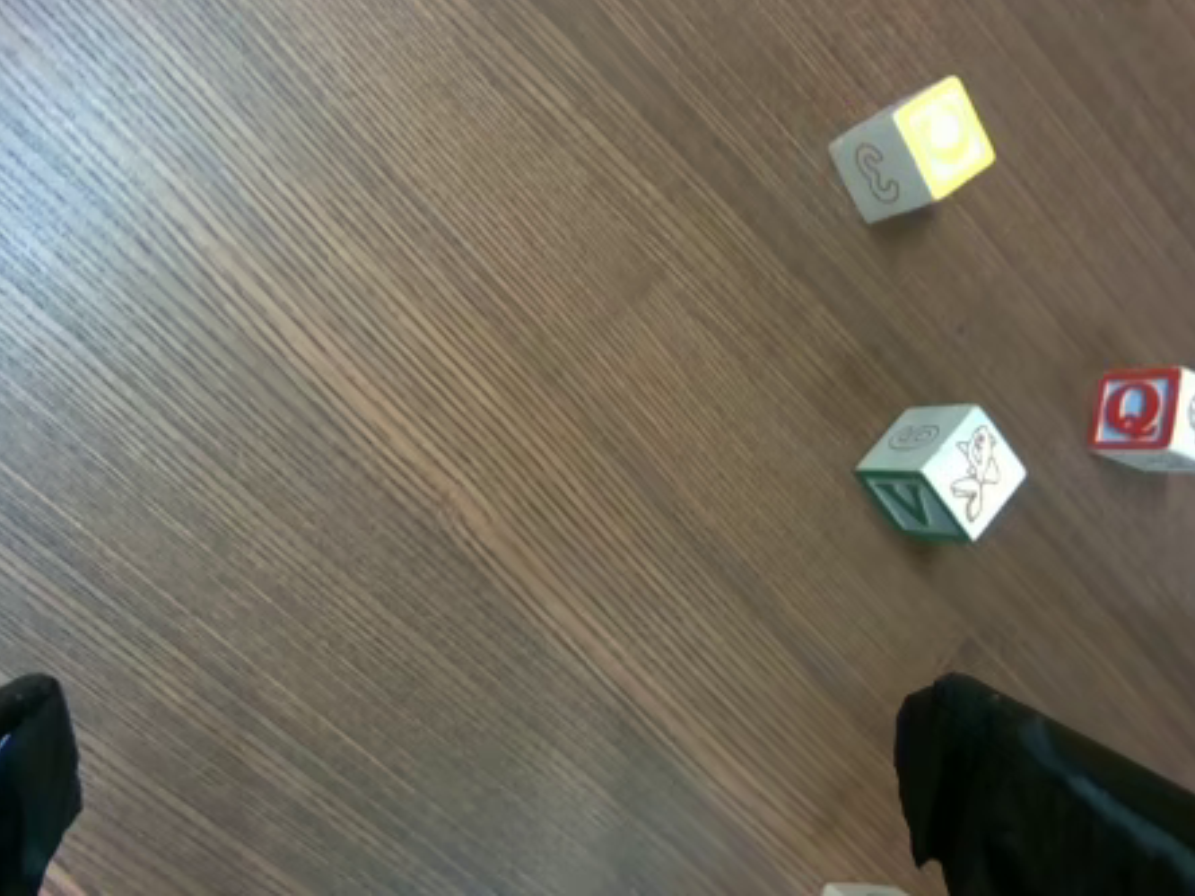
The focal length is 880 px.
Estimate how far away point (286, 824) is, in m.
0.223
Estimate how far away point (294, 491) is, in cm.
22.7
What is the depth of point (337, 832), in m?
0.227
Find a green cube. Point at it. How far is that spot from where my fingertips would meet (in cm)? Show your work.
Where the fingertips would meet: at (492, 724), depth ≈ 9.5 cm
Green cube: at (940, 474), depth ≈ 25.7 cm
Forward = object depth - fingertip depth = 25.7 - 9.5 = 16.2 cm
Right of the fingertips ≈ 13.1 cm
Down from the fingertips ≈ -1.6 cm
Straight-line distance = √(forward² + right² + down²) = √(16.2² + 13.1² + (-1.6)²) = 20.9 cm
